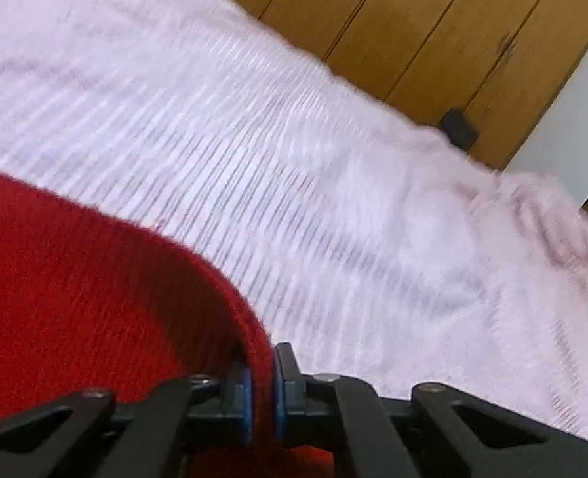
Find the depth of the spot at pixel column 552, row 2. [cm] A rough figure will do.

Around 230 cm.

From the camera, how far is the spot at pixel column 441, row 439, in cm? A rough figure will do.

Around 7 cm.

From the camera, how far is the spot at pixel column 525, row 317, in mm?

Around 469 mm.

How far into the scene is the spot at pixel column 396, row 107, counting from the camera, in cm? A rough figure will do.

Around 267 cm.

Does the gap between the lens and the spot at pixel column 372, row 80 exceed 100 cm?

Yes.

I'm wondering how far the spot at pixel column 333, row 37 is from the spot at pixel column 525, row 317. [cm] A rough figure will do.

Around 239 cm.

